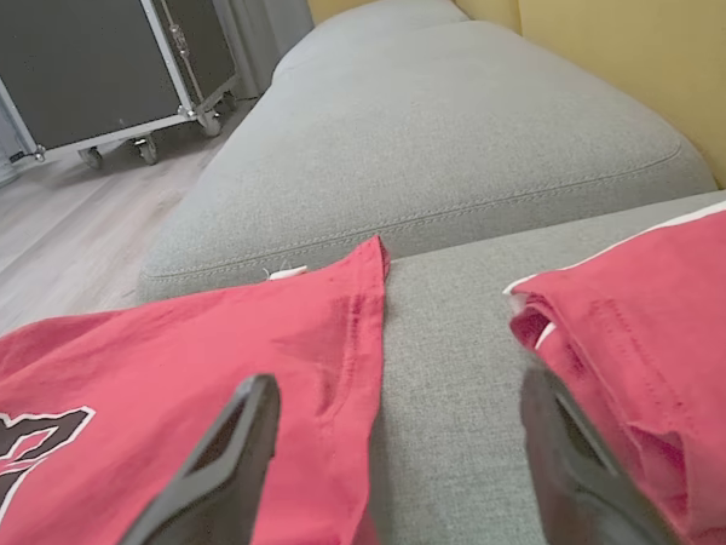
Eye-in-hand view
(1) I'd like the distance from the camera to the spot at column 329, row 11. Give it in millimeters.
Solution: The spot at column 329, row 11 lies at roughly 2614 mm from the camera.
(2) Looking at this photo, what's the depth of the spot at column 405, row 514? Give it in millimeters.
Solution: Measured from the camera, the spot at column 405, row 514 is 176 mm away.
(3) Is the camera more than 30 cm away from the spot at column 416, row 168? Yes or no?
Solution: yes
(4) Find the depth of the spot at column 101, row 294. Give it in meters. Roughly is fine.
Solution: Along the camera's viewing axis, the spot at column 101, row 294 is 1.47 m out.
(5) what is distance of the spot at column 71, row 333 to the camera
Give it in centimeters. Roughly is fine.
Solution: The spot at column 71, row 333 sits 35 cm from the camera.
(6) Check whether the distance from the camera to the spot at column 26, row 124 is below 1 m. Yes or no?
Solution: no
